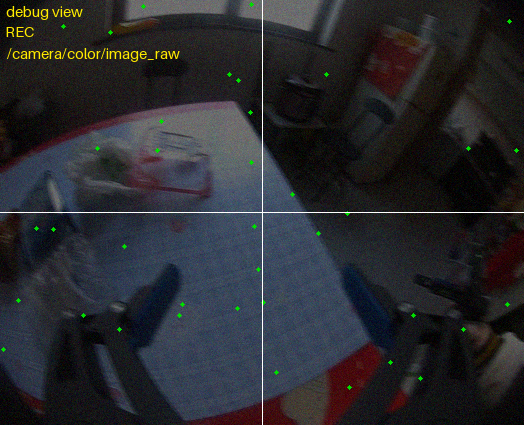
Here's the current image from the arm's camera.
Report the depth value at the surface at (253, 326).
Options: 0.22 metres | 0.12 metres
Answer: 0.22 metres
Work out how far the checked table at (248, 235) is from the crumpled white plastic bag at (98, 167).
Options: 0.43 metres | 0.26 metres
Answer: 0.26 metres
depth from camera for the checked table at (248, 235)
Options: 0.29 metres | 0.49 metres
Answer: 0.29 metres
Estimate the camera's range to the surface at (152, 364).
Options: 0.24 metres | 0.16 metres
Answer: 0.16 metres
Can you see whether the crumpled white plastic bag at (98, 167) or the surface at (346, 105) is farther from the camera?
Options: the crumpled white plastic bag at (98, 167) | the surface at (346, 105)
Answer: the surface at (346, 105)
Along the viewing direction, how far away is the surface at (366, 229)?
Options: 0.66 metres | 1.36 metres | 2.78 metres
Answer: 1.36 metres
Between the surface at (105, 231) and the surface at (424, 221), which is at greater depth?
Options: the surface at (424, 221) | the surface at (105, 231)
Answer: the surface at (424, 221)
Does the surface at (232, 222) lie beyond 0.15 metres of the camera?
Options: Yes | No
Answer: Yes
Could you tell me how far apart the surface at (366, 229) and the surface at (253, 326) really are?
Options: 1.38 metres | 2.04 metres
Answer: 1.38 metres
